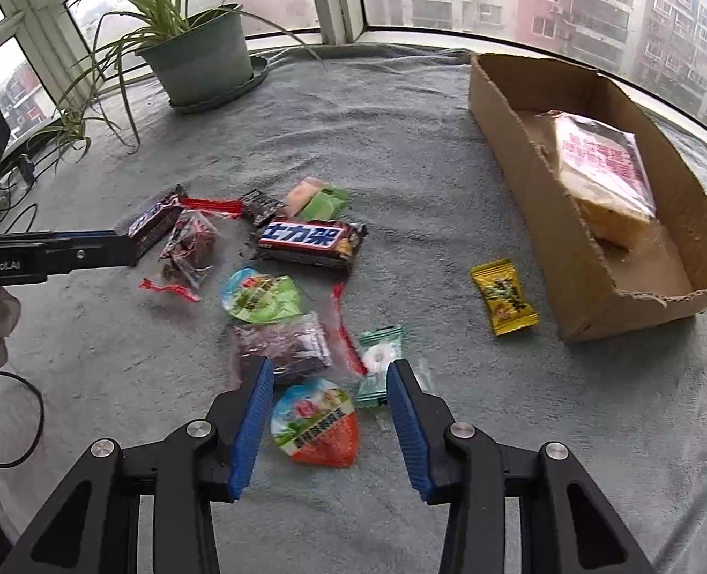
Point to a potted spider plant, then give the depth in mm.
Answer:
[199,60], 290 mm

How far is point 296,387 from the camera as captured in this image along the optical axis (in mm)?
160

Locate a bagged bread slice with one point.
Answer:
(603, 170)

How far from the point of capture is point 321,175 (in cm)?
25.6

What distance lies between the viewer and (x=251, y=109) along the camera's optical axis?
0.331 metres

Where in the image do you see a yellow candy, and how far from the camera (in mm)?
(504,296), 179 mm

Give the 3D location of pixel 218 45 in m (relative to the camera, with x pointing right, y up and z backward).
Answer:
(-0.153, 0.287, -0.289)

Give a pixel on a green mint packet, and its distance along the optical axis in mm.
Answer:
(378,363), 168 mm

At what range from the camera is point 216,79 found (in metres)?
0.323

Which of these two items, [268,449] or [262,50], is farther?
[262,50]

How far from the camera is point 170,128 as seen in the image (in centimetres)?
34.5

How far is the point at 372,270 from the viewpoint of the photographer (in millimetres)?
206

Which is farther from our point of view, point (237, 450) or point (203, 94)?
point (203, 94)

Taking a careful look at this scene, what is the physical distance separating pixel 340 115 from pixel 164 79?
0.242 meters

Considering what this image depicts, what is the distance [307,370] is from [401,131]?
0.752ft

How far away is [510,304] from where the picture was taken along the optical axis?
0.176m

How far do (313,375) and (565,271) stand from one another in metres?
0.150

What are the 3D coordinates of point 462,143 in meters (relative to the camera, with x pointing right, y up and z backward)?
(0.098, 0.125, -0.261)

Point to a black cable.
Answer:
(42, 410)

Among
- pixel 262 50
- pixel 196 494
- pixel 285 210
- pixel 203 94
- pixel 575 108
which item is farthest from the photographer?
pixel 262 50

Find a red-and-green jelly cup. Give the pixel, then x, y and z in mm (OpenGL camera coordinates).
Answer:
(319, 422), at (-15, -65, -149)

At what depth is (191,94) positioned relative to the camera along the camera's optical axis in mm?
331

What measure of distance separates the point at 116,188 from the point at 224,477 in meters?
0.376
